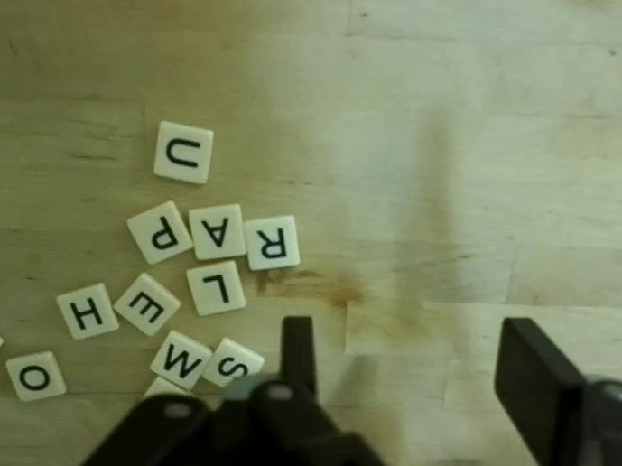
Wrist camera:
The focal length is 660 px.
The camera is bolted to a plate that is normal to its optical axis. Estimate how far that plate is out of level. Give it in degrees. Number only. 15
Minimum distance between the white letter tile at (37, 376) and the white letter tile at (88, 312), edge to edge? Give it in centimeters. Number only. 1.2
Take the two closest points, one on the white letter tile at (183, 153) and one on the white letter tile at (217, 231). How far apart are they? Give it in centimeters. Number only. 1.0
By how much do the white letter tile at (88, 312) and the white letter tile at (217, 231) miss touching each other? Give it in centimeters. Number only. 3.8
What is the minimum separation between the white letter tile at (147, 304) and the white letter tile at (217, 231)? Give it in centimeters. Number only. 1.9
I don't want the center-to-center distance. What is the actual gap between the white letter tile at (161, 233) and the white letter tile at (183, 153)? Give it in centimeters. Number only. 0.9
